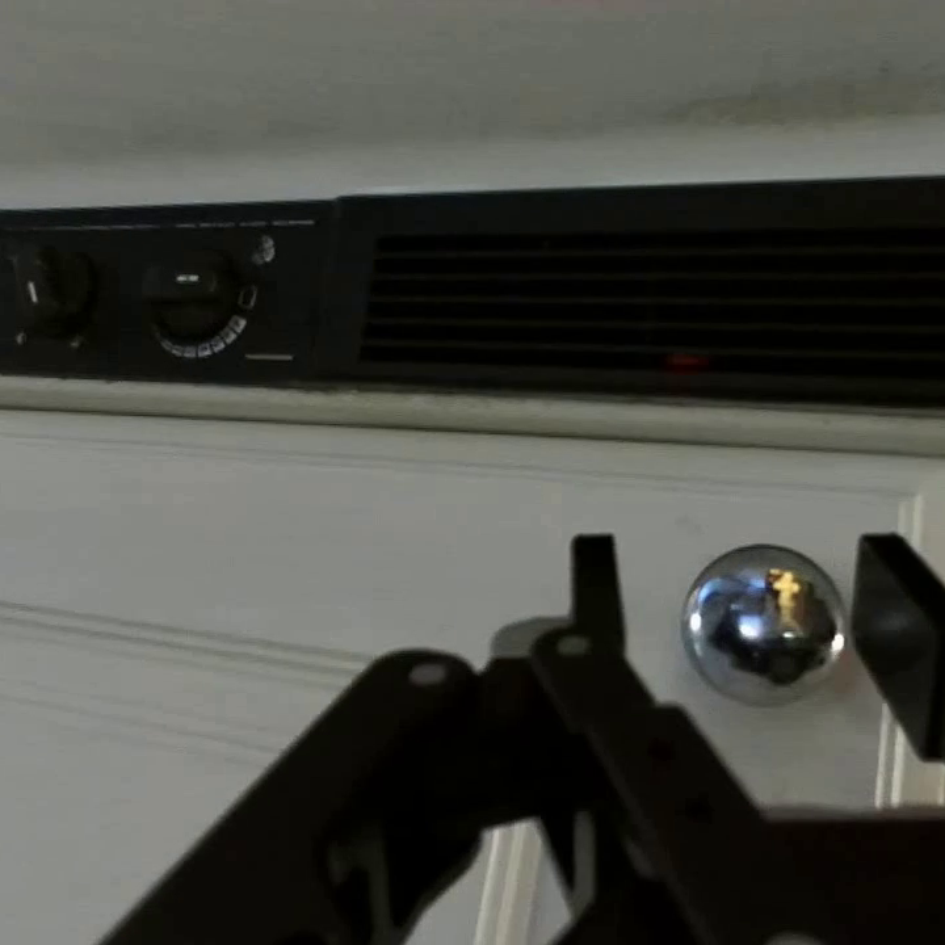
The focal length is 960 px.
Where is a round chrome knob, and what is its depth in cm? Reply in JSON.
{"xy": [767, 624], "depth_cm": 19.0}
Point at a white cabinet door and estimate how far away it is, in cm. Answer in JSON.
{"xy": [117, 525], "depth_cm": 27.0}
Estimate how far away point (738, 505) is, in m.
0.217
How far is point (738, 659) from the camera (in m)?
0.190
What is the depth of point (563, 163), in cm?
23.8
